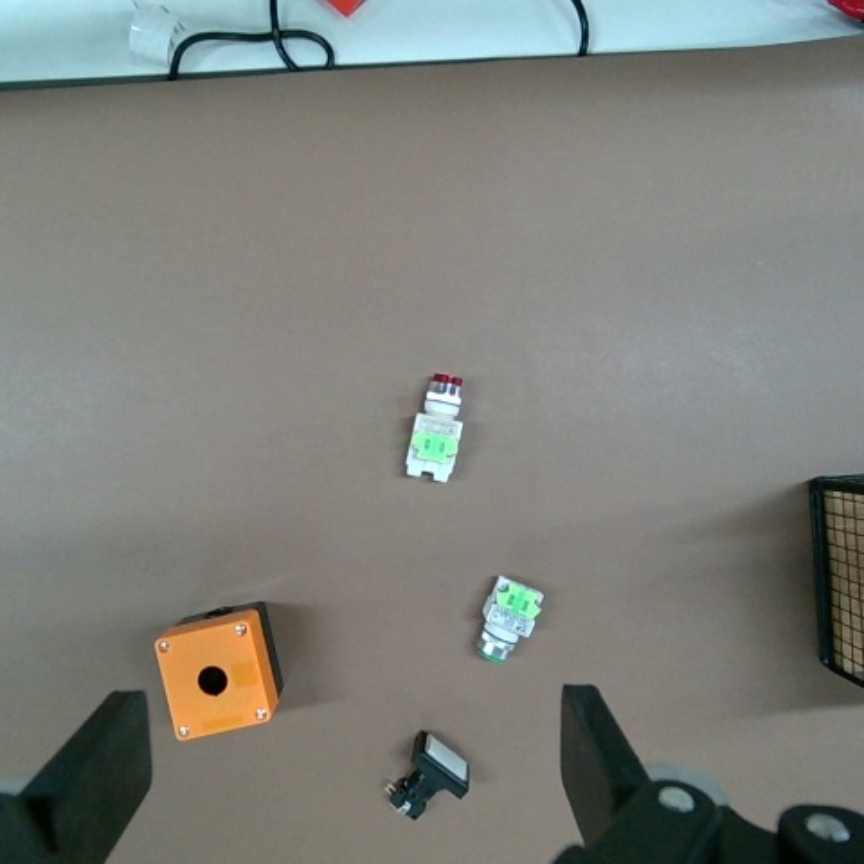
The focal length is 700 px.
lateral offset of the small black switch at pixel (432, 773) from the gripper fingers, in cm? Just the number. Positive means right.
+3.3

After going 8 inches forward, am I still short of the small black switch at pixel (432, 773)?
Yes

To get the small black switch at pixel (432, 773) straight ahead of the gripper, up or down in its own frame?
down

